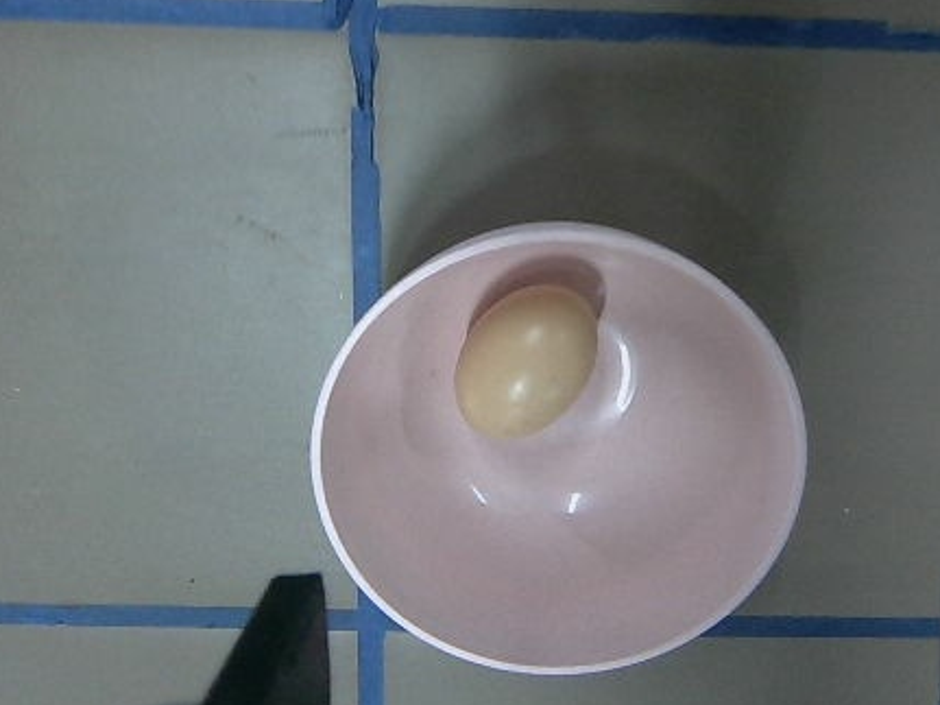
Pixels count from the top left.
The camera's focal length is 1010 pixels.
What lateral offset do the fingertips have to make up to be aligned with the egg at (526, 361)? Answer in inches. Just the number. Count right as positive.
-0.8
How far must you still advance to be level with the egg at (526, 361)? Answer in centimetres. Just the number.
16.8
